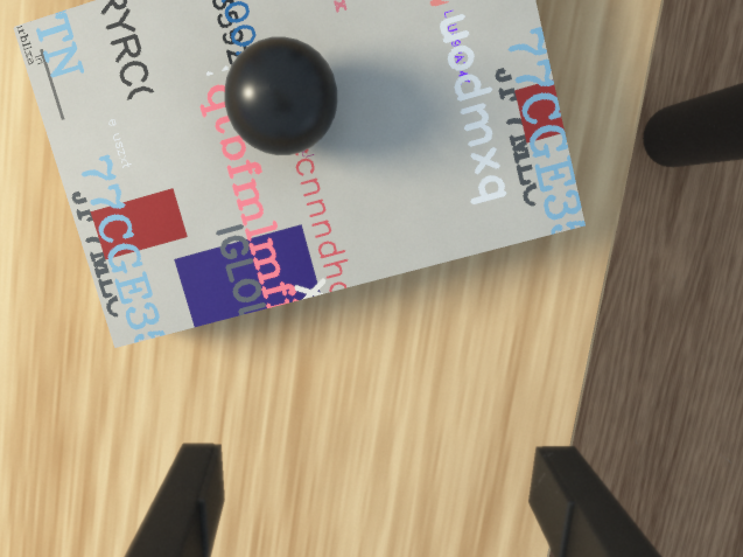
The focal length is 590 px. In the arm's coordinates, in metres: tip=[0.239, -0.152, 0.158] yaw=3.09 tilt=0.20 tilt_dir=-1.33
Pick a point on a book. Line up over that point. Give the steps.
Book: at (327, 214)
Spot straight below the gripper: (368, 312)
Offset right in the picture ≈ -0.018 m
Offset up in the picture ≈ 0.047 m
Picture right, in the arm's axes = (cos(yaw), sin(yaw)) = (cos(3.09), sin(3.09)) = (-0.999, 0.052)
Picture up, in the arm's axes = (-sin(yaw), cos(yaw)) = (-0.052, -0.999)
Move = offset right × picture right + offset up × picture up = -0.018 × (-0.999, 0.052) + 0.047 × (-0.052, -0.999) = (0.016, -0.048) m
New position = tip + move = (0.239, -0.152) + (0.016, -0.048) = (0.255, -0.200) m
Length of the move = √(0.016² + (-0.048)²) = 0.051 m
Lined up before moving (within 0.02 m)? 0.051 ≥ 0.02, so no
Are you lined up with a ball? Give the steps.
Ball: at (280, 96)
Spot straight below the gripper: (368, 312)
Offset right in the picture ≈ -0.032 m
Offset up in the picture ≈ 0.088 m
Picture right, in the arm's axes = (cos(yaw), sin(yaw)) = (cos(3.09), sin(3.09)) = (-0.999, 0.052)
Picture up, in the arm's axes = (-sin(yaw), cos(yaw)) = (-0.052, -0.999)
Move = offset right × picture right + offset up × picture up = -0.032 × (-0.999, 0.052) + 0.088 × (-0.052, -0.999) = (0.027, -0.090) m
New position = tip + move = (0.239, -0.152) + (0.027, -0.090) = (0.266, -0.242) m
Length of the move = √(0.027² + (-0.090)²) = 0.094 m
Lined up (within 0.02 m)? 0.094 ≥ 0.02, so no
